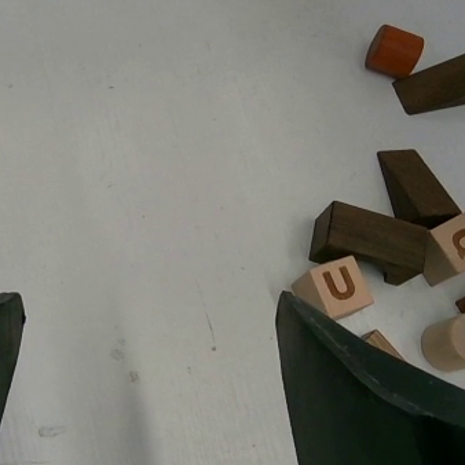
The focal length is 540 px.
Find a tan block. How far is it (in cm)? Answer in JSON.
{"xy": [333, 288], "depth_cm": 29.9}
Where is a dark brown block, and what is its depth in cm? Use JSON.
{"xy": [460, 81], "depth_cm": 37.7}
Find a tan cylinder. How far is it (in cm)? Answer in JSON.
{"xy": [460, 343], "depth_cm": 29.7}
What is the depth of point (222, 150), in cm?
35.5
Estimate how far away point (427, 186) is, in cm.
34.5
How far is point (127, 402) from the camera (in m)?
0.293
